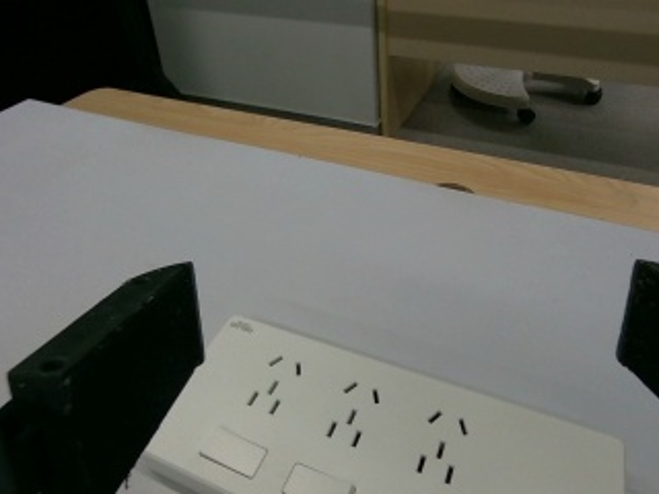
camera to the point at (361, 215) distance pls
Measure in cm. Number only.
36.5
Need depth of the power strip located at (377, 433) from the camera. Measure in cm. Number only.
20.6
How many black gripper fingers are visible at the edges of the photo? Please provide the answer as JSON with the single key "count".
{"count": 2}
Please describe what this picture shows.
The picture shows a white power strip lying on a pale covered table between two black gripper fingers, with wooden furniture and part of a wheeled chair base in the background.
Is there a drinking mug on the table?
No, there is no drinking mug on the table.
